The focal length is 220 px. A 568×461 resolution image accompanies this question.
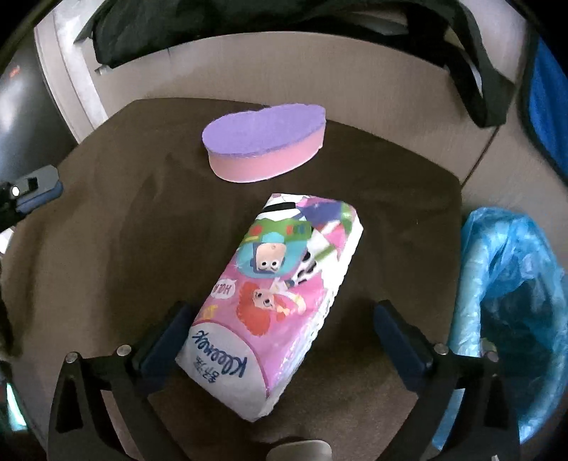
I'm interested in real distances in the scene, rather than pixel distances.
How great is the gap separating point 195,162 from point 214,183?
39 millimetres

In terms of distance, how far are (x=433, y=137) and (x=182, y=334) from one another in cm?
25.5

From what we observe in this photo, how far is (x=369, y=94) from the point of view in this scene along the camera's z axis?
16.7 cm

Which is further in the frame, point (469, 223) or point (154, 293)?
point (469, 223)

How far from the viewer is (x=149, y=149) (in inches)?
7.84

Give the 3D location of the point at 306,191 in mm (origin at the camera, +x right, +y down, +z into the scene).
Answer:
(17, -36, 156)

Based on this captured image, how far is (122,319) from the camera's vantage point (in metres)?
0.107

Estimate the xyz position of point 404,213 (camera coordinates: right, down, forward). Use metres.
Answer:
(0.092, -0.021, 0.147)

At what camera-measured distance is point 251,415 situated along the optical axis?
68mm

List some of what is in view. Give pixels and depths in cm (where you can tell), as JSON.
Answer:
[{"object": "blue plastic bag", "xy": [508, 284]}, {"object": "pink cartoon-printed tissue pack", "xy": [277, 284], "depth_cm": 9.2}, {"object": "brown table cloth", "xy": [107, 266], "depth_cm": 12.6}]

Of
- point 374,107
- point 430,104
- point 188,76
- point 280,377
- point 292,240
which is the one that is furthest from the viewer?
point 188,76

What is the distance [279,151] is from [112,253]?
5.86 inches

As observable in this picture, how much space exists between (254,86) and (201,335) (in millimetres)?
272

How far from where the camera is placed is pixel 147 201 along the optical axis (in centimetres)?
15.7

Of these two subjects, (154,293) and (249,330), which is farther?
(154,293)

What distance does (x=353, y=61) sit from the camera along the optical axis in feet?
0.481

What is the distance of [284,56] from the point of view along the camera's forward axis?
17.2 cm

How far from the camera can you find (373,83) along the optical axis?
15.5 cm
